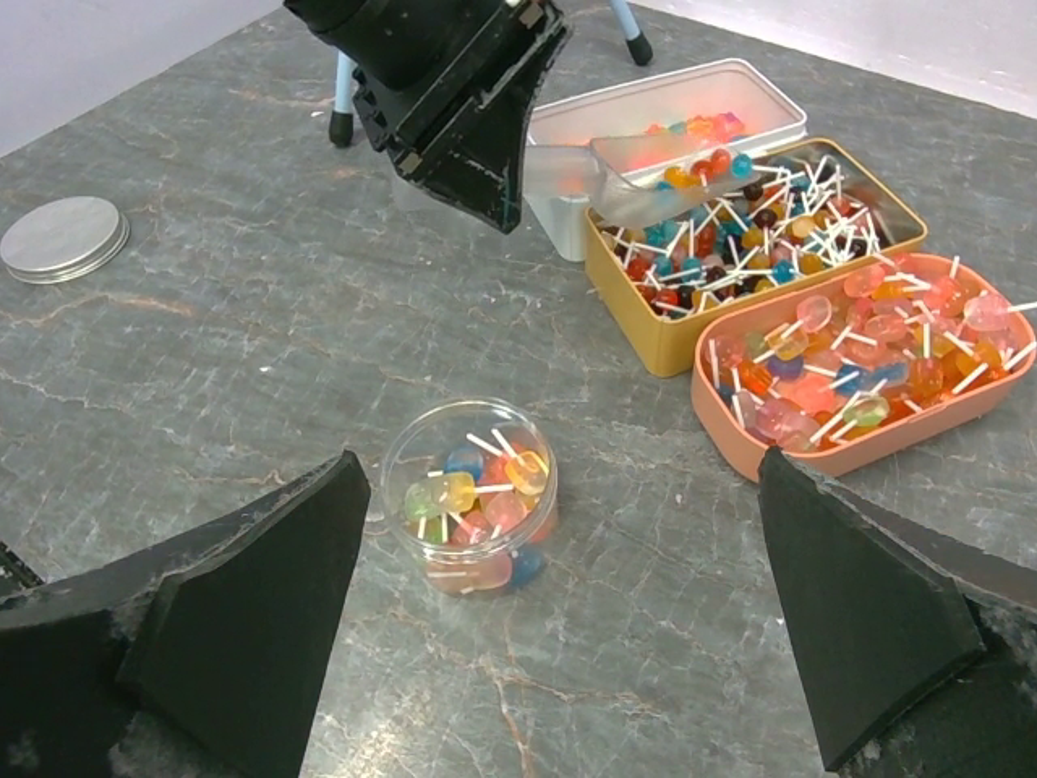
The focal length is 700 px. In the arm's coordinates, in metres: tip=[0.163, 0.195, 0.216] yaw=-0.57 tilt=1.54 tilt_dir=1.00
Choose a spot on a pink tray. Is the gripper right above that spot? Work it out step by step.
Pink tray: at (916, 428)
Going straight down, the gripper lands at: (581, 710)
Gap right in the picture ≈ 0.179 m
Gap up in the picture ≈ 0.131 m
Picture right, in the arm's axes = (cos(yaw), sin(yaw)) = (cos(-0.57), sin(-0.57)) = (0.842, -0.540)
Picture up, in the arm's axes = (-sin(yaw), cos(yaw)) = (0.540, 0.842)
Move = gap right · picture right + gap up · picture up = 0.179 · (0.842, -0.540) + 0.131 · (0.540, 0.842) = (0.221, 0.014) m
New position = tip + move = (0.163, 0.195) + (0.221, 0.014) = (0.384, 0.209) m
Distance to move = √(0.221² + 0.014²) = 0.221 m
Lined up (within 0.02 m)? 0.221 ≥ 0.02, so no
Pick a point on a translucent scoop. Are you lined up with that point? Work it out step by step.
Translucent scoop: at (567, 170)
Going straight down, the gripper lands at: (581, 710)
Gap right in the picture ≈ -0.005 m
Gap up in the picture ≈ 0.309 m
Picture right, in the arm's axes = (cos(yaw), sin(yaw)) = (cos(-0.57), sin(-0.57)) = (0.842, -0.540)
Picture up, in the arm's axes = (-sin(yaw), cos(yaw)) = (0.540, 0.842)
Move = gap right · picture right + gap up · picture up = -0.005 · (0.842, -0.540) + 0.309 · (0.540, 0.842) = (0.163, 0.263) m
New position = tip + move = (0.163, 0.195) + (0.163, 0.263) = (0.326, 0.458) m
Distance to move = √(0.163² + 0.263²) = 0.309 m
Lined up (within 0.02 m)? 0.309 ≥ 0.02, so no
